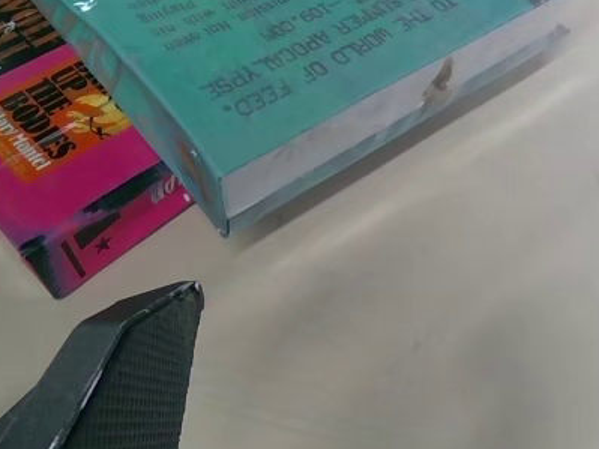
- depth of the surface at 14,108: 17.2 cm
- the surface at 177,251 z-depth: 17.5 cm
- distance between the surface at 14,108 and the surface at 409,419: 13.7 cm
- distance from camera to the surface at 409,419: 14.8 cm
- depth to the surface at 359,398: 15.2 cm
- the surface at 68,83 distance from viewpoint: 17.6 cm
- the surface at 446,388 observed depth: 15.2 cm
